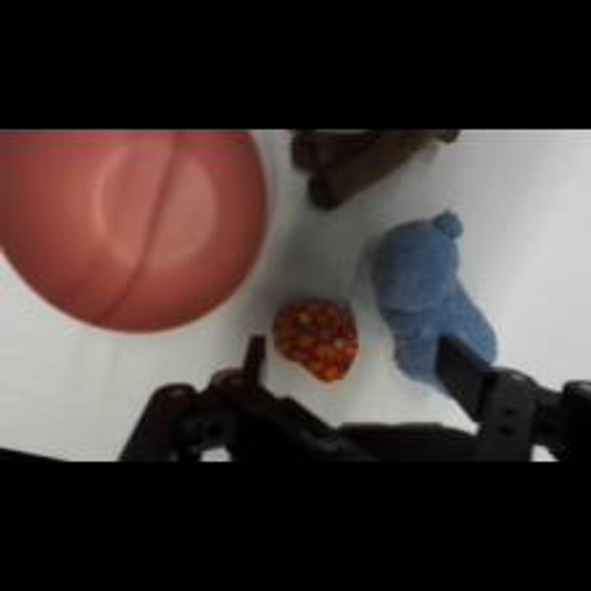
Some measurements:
Question: Which is closer to the camera if you compare the red ball @ (315, 339) and the white desk @ (555, 225)? Use a full sentence.
Answer: The red ball @ (315, 339) and the white desk @ (555, 225) differ in depth, and the closer of them is the red ball.

Question: Could a parallel gripper set to 3.1 centimetres close around the red ball @ (315, 339)?
Answer: no

Question: From the red ball @ (315, 339), how far is the pink bowl @ (125, 225)? Use a full sentence.
Answer: distance from the red ball @ (315, 339) to the pink bowl @ (125, 225) is roughly 17.9 centimetres

Question: What is the distance between the camera and the light blue soft toy @ (428, 302)? Use a full sentence.
Answer: The depth of the light blue soft toy @ (428, 302) is 22.9 centimetres.

